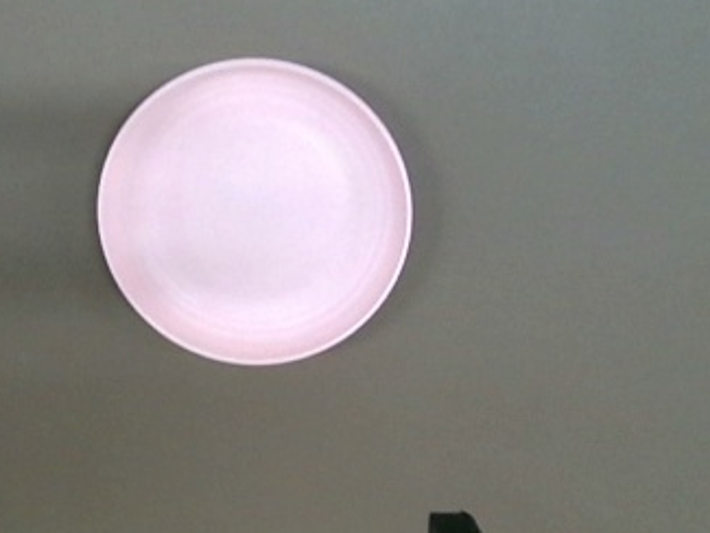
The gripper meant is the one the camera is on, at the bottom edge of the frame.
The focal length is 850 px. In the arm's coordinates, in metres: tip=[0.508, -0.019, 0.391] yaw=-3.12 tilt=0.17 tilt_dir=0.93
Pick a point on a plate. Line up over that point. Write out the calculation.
Plate: at (254, 204)
Where the gripper would land: (277, 167)
Gap right in the picture ~ -0.015 m
Gap up in the picture ~ -0.025 m
Picture right, in the arm's axes = (cos(yaw), sin(yaw)) = (cos(-3.12), sin(-3.12)) = (-1.000, -0.022)
Picture up, in the arm's axes = (-sin(yaw), cos(yaw)) = (0.022, -1.000)
Move = gap right * picture right + gap up * picture up = -0.015 * (-1.000, -0.022) + (-0.025) * (0.022, -1.000) = (0.014, 0.025) m
New position = tip + move = (0.508, -0.019) + (0.014, 0.025) = (0.522, 0.006) m
Length of the move = sqrt(0.014**2 + 0.025**2) = 0.029 m
Lined up already (within 0.02 m)? 0.029 >= 0.02, so no
